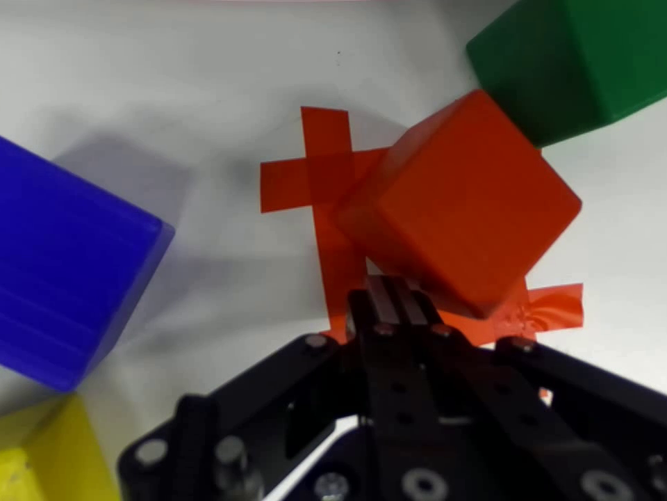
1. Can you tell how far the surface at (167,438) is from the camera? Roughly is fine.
About 9 centimetres.
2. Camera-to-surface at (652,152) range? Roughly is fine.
About 22 centimetres.
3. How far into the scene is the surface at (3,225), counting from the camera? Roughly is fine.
About 11 centimetres.
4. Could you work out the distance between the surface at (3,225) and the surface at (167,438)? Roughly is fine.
About 7 centimetres.
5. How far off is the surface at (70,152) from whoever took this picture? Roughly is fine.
About 16 centimetres.
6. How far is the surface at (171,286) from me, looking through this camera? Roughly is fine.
About 17 centimetres.
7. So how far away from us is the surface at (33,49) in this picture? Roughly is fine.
About 15 centimetres.
